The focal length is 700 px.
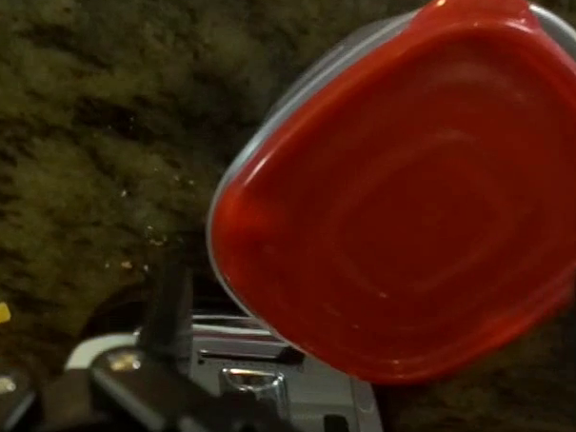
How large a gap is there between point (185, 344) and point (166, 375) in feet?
0.082

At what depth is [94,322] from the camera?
0.385 meters

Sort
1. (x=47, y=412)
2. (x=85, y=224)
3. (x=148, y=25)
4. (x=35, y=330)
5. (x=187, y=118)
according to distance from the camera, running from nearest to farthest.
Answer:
(x=47, y=412), (x=148, y=25), (x=187, y=118), (x=85, y=224), (x=35, y=330)

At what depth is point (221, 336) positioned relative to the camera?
14.17 inches

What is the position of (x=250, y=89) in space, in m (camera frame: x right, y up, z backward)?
(-0.018, 0.061, -0.336)

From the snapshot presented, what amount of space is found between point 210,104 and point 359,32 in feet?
0.254

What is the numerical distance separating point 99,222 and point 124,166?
1.43 inches

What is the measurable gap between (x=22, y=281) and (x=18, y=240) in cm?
2.8

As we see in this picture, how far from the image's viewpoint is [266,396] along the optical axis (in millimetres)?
351

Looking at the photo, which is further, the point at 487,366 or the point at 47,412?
the point at 487,366

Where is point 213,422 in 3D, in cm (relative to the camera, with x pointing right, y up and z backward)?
(-1.0, -2.7, -9.1)

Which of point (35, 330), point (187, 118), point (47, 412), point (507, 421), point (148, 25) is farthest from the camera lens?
point (507, 421)

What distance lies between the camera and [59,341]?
406mm

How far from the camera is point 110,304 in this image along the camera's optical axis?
1.276 feet

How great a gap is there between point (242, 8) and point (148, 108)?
6.5cm

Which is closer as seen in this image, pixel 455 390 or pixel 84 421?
pixel 84 421

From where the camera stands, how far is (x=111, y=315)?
0.366 metres

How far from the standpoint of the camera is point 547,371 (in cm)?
49.4

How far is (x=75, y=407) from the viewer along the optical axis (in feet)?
0.359

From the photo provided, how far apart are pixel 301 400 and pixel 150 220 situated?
12.2cm

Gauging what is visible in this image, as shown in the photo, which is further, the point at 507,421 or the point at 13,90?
the point at 507,421

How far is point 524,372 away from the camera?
1.614 ft

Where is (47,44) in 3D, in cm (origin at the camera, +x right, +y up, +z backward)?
(-10.8, 7.7, -30.8)
